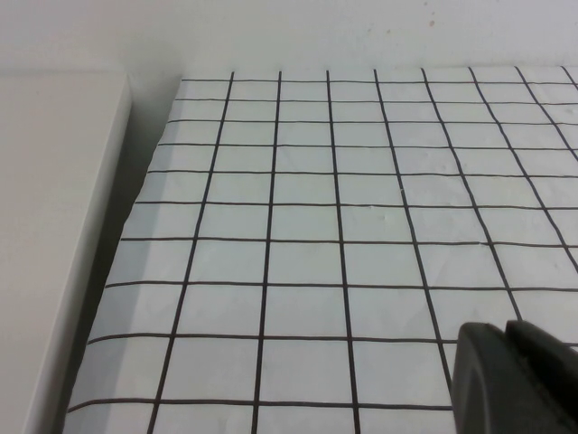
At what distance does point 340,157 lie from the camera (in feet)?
1.517

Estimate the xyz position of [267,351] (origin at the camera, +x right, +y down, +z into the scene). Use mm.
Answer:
(-10, 72, 310)

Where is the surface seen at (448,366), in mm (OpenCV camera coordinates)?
(90, 78, 302)

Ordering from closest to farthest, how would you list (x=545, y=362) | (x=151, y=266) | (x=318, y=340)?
(x=545, y=362), (x=318, y=340), (x=151, y=266)

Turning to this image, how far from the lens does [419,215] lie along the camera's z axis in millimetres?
403

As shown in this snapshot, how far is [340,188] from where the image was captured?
0.429 metres

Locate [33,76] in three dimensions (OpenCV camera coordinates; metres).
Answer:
(-0.264, -0.156, 0.578)

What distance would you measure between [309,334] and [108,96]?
0.354 metres

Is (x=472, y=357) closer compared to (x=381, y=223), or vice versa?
(x=472, y=357)

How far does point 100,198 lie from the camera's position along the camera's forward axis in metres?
0.437

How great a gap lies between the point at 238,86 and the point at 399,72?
6.72 inches

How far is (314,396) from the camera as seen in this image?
11.31 inches

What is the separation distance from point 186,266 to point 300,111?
0.741ft

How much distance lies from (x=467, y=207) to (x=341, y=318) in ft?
0.488

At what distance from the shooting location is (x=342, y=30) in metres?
0.553

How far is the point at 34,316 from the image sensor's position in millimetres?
328

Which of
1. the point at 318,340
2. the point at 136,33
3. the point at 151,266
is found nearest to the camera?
the point at 318,340

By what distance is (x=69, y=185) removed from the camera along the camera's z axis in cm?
43.1

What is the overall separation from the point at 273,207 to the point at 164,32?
0.843 feet

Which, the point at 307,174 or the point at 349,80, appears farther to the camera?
the point at 349,80

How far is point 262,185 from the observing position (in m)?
0.432

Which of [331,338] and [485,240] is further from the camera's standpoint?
[485,240]
